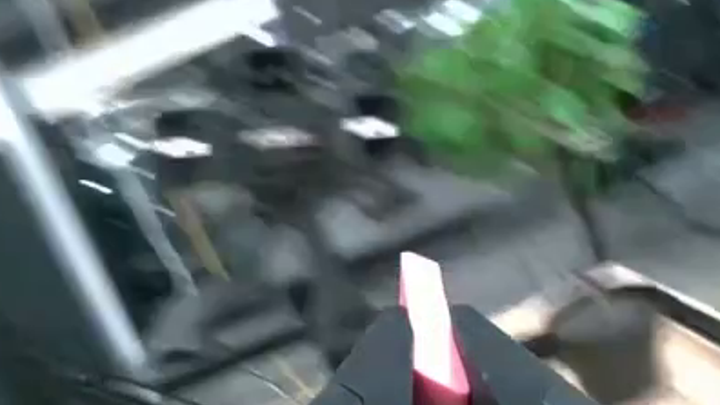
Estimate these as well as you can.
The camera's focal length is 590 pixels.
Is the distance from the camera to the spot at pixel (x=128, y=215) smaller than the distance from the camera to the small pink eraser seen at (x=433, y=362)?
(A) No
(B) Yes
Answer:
A
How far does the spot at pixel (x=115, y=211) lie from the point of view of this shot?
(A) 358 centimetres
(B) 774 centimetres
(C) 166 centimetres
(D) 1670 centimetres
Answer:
A
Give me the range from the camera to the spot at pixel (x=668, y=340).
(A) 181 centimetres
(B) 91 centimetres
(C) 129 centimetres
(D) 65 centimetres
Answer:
D
